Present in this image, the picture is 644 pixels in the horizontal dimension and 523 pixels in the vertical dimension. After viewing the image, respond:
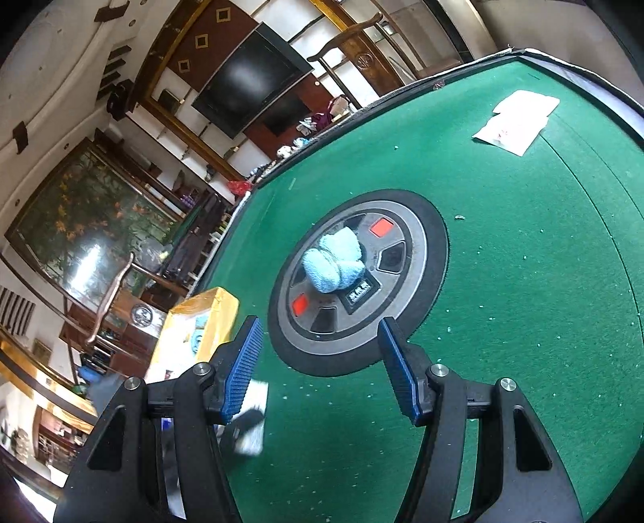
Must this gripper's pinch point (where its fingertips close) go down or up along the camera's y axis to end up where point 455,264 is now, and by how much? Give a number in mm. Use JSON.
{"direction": "up", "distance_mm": 36}

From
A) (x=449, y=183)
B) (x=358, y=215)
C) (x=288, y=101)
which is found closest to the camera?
(x=449, y=183)

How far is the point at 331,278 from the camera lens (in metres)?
0.212

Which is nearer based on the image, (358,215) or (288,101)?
(358,215)

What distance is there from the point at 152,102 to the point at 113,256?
192.4 centimetres

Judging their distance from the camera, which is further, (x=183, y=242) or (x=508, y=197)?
(x=183, y=242)

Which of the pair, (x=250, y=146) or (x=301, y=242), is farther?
(x=250, y=146)

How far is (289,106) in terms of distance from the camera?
6.746 feet

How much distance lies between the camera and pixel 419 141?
295 millimetres

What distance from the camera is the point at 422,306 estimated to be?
0.564ft

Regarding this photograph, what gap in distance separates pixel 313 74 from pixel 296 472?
8.051 feet

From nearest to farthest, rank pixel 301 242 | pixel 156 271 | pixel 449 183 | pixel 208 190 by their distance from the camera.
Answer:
pixel 449 183 → pixel 301 242 → pixel 156 271 → pixel 208 190

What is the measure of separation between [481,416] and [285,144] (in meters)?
2.763

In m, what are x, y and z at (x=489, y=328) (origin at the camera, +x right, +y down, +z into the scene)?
(0.108, 0.042, 0.127)

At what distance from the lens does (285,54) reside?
5.042ft

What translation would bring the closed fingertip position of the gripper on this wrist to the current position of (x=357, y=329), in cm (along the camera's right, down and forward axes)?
(3.1, 1.9, 7.2)

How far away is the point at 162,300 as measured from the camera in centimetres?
208.3

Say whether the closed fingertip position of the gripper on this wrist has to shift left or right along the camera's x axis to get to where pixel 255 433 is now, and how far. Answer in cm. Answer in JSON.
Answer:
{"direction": "left", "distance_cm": 6.4}

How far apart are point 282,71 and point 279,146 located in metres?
0.892

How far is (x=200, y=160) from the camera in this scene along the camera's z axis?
107.57 inches

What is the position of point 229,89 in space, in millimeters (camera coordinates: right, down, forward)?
(-869, -1681, 1862)

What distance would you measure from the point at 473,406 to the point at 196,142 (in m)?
3.199

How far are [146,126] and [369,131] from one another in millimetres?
3228

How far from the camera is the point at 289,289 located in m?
0.301

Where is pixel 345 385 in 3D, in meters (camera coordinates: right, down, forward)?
(0.021, 0.095, 0.175)

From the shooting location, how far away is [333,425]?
159 mm

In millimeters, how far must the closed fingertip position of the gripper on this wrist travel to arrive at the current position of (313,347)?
102
